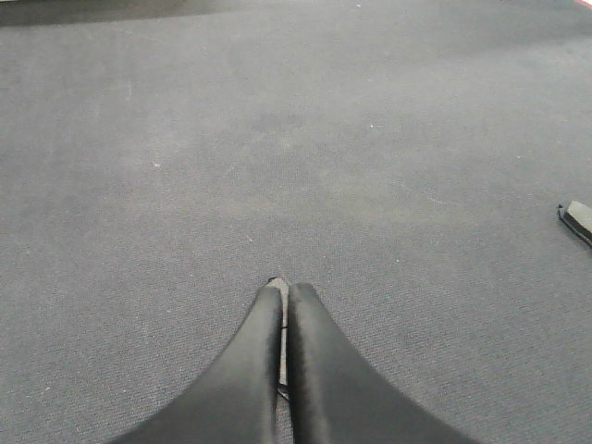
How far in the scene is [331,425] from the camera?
0.061 meters

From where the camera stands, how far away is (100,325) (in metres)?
0.369

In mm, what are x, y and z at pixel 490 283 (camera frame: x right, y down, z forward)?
(185, 75, 414)

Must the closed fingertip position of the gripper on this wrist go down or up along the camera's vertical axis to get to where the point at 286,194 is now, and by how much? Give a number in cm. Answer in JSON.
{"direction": "up", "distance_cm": 3.6}

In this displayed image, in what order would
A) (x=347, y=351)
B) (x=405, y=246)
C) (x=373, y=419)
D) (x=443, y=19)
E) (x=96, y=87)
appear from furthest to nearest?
(x=443, y=19)
(x=96, y=87)
(x=405, y=246)
(x=347, y=351)
(x=373, y=419)

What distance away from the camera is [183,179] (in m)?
0.504

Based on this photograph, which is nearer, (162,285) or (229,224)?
(162,285)

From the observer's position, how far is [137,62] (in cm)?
70.3

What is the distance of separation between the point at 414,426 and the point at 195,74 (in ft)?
2.210

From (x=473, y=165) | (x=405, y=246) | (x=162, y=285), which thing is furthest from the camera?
(x=473, y=165)

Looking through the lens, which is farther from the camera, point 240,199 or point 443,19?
point 443,19

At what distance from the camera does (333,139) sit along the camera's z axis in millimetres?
571

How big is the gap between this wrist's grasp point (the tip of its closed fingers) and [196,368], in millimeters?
255

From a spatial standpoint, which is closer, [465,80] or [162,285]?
[162,285]

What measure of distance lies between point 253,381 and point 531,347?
36.9 centimetres

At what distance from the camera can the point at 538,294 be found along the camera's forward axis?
0.407 metres

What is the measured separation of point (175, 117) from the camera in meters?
0.594

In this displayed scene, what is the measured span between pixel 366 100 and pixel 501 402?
1.391 ft

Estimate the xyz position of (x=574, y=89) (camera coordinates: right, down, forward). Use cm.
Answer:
(42.9, -16.5, 68.1)

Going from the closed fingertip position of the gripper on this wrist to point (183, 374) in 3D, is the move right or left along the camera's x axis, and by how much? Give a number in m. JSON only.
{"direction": "left", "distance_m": 0.076}

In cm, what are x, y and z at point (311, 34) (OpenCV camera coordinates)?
(4.5, -28.8, 79.4)

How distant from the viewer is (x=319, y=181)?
510 millimetres

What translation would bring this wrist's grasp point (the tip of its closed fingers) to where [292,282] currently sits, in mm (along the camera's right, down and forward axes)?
(6, 43, 286)

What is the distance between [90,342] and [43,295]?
6.7 centimetres

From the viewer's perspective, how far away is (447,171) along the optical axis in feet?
1.740

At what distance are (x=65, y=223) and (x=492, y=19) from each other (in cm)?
81.4

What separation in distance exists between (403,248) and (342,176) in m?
0.118
